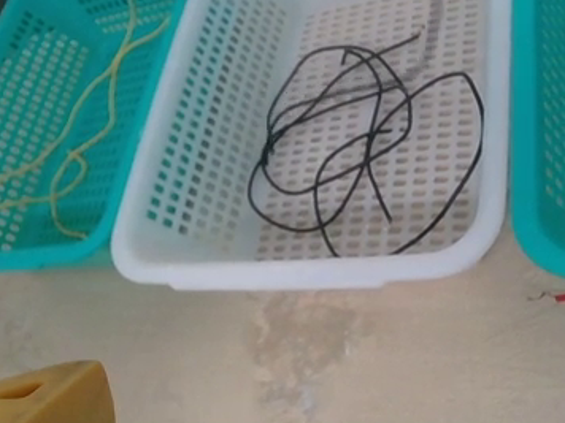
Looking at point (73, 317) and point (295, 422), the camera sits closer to point (295, 422).
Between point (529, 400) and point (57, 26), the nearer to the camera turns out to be point (529, 400).
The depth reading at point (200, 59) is 0.51 m.
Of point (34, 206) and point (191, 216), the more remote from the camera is point (34, 206).
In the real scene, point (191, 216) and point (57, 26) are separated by 0.37 m, point to point.
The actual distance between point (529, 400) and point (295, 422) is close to 0.16 m.
